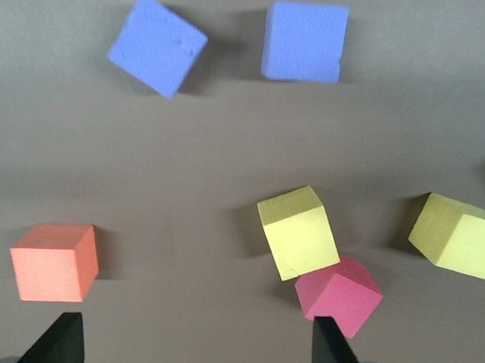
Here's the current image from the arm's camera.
1. Which one's closer to the fingers, the yellow block at (292, 218) or the orange block at (54, 258)? Tell me briefly.
Closest is the yellow block.
2. Should the hand be moved left or right to match up with the red matte foam cube at (342, 291)? Tell me briefly.
I'm going with right.
3. With 10 centimeters more along my pointing direction, would I still be short of the red matte foam cube at (342, 291)?
yes
